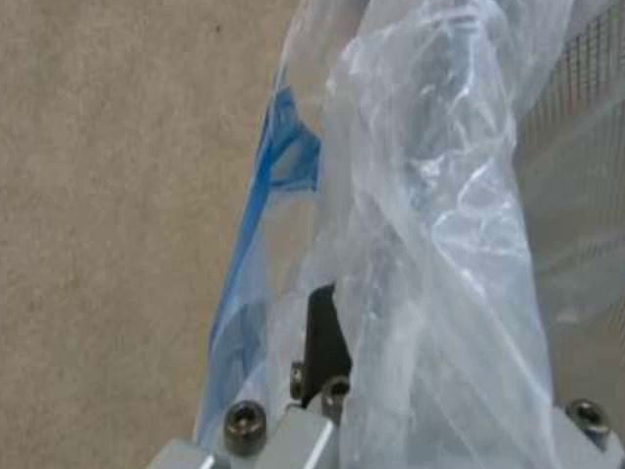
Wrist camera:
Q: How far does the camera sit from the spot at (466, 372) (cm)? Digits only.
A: 8.8
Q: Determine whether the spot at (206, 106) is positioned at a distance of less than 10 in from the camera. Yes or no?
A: no
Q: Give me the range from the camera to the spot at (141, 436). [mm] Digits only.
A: 509
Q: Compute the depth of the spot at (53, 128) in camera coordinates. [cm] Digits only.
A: 60.7
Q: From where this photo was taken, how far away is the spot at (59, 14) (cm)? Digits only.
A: 65.1
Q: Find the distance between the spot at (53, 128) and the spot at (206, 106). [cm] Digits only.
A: 18.6
